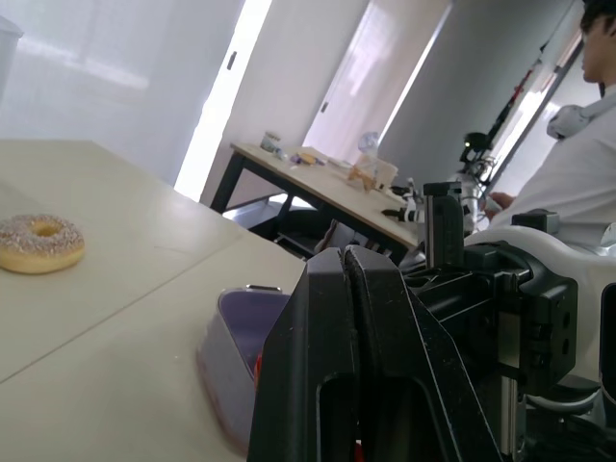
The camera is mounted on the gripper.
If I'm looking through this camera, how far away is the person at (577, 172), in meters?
0.901 m.
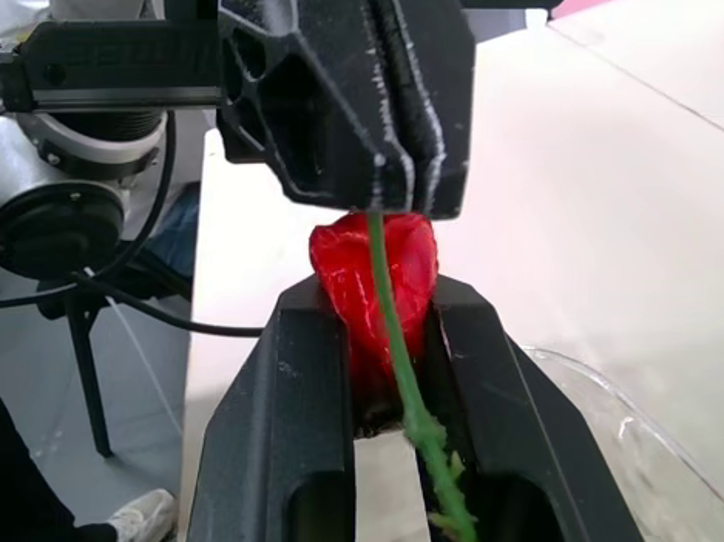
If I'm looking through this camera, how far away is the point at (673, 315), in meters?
0.317 m.
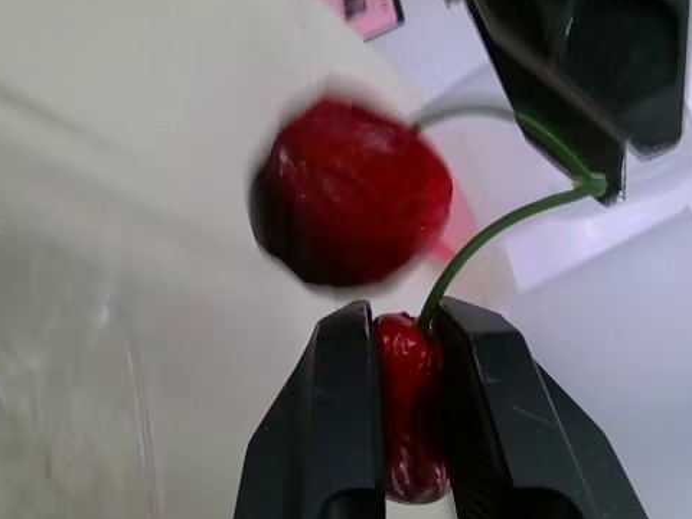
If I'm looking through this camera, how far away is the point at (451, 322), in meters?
0.081 m.
